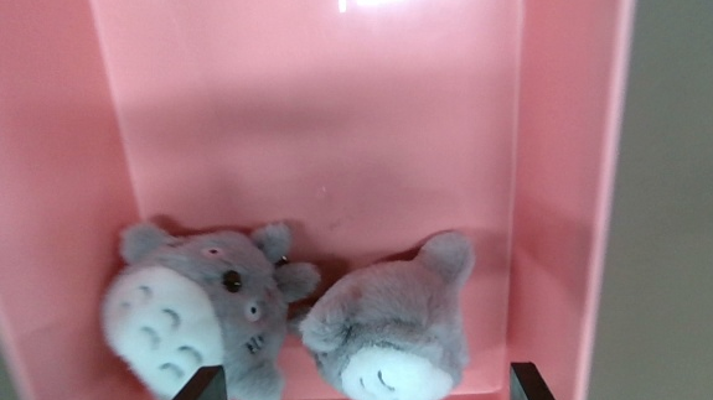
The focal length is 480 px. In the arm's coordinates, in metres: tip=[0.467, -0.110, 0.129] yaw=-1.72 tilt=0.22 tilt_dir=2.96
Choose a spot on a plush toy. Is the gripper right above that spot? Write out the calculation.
Plush toy: pixel (202, 300)
Spot straight below the gripper: (380, 227)
Error right in the picture: about -0.085 m
Error up in the picture: about -0.014 m
Picture right, in the arm's axes = (cos(yaw), sin(yaw)) = (cos(-1.72), sin(-1.72)) = (-0.149, -0.989)
Picture up, in the arm's axes = (-sin(yaw), cos(yaw)) = (0.989, -0.149)
Move = error right * picture right + error up * picture up = -0.085 * (-0.149, -0.989) + (-0.014) * (0.989, -0.149) = (-0.001, 0.086) m
Goal = tip + move = (0.467, -0.110) + (-0.001, 0.086) = (0.466, -0.024) m
Length of the move = sqrt((-0.001)^2 + 0.086^2) = 0.086 m
Lined up (within 0.02 m)? 0.086 >= 0.02, so no
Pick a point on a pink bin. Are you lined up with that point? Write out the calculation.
Pink bin: pixel (378, 74)
Spot straight below the gripper: (380, 227)
Error right in the picture: about 0.002 m
Error up in the picture: about 0.088 m
Picture right, in the arm's axes = (cos(yaw), sin(yaw)) = (cos(-1.72), sin(-1.72)) = (-0.149, -0.989)
Picture up, in the arm's axes = (-sin(yaw), cos(yaw)) = (0.989, -0.149)
Move = error right * picture right + error up * picture up = 0.002 * (-0.149, -0.989) + 0.088 * (0.989, -0.149) = (0.087, -0.015) m
Goal = tip + move = (0.467, -0.110) + (0.087, -0.015) = (0.554, -0.125) m
Length of the move = sqrt(0.087^2 + (-0.015)^2) = 0.088 m
Lined up (within 0.02 m)? 0.088 >= 0.02, so no
